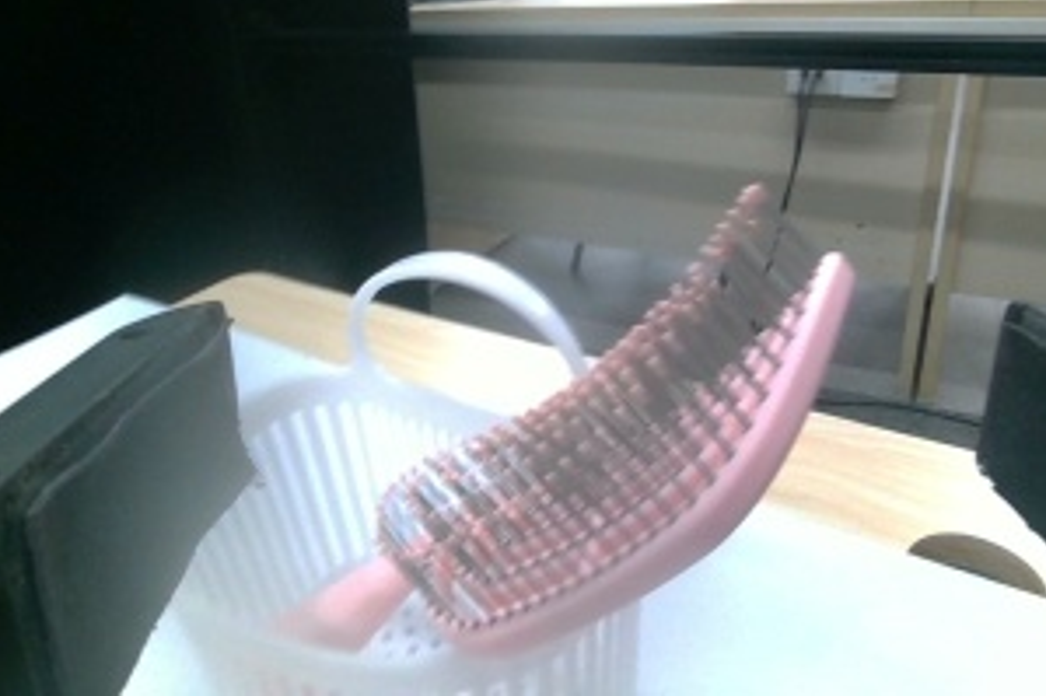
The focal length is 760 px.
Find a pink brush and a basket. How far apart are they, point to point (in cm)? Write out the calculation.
Pink brush: at (540, 522), depth ≈ 14.8 cm
Basket: at (341, 424), depth ≈ 26.1 cm
Difference in the image plane ≈ 6.8 cm
Depth difference = 26.1 - 14.8 = 11.3 cm
Total distance = sqrt(difference in the image plane^2 + depth difference^2) = sqrt(6.8^2 + 11.3^2) = 13.2 cm
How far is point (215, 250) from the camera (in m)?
1.607
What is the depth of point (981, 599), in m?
0.262
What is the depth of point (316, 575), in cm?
27.0
